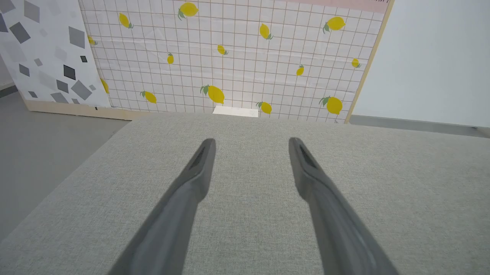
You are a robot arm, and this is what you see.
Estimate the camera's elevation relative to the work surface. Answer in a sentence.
The camera is at 7.9 inches.

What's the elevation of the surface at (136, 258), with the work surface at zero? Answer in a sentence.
Its height is 5.6 inches.

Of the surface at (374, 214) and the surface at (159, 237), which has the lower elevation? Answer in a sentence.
It's the surface at (374, 214).

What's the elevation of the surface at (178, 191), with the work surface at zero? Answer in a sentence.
It's 5.5 inches up.

